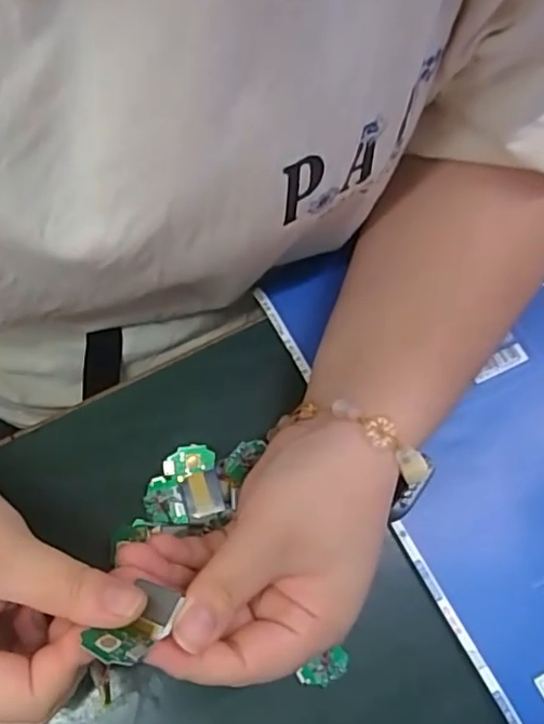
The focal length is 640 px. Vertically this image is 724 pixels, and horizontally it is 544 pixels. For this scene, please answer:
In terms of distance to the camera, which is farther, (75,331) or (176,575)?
(75,331)

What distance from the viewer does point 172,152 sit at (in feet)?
0.760

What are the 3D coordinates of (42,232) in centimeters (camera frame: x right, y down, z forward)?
(-8.8, -4.8, 24.2)

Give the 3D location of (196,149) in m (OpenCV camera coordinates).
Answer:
(-0.028, -0.071, 0.231)

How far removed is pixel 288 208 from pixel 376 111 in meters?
0.045

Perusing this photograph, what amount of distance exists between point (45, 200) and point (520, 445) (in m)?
0.267

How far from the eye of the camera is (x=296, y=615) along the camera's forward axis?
23.2 centimetres

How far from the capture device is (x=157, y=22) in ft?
0.701

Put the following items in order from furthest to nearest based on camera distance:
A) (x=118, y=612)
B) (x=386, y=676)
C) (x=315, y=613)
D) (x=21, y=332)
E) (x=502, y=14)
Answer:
(x=21, y=332), (x=386, y=676), (x=502, y=14), (x=315, y=613), (x=118, y=612)

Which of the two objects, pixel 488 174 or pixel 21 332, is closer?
pixel 488 174

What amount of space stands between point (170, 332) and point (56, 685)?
24.4cm

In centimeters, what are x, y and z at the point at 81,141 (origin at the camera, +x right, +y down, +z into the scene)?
(-6.8, -7.6, 23.1)

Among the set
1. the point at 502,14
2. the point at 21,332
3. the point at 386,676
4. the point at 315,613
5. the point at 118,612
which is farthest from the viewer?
the point at 21,332

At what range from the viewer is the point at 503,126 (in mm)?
300

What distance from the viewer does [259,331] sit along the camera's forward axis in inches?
14.22

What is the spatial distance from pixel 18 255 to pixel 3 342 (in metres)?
0.139

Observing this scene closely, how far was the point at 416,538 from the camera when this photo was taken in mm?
318

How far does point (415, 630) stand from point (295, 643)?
100mm

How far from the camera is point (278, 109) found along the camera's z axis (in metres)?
0.231

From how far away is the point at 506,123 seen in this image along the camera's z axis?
299mm

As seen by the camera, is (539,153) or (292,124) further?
(539,153)

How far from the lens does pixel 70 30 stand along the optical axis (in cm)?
21.8

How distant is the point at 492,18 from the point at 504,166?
0.066 m
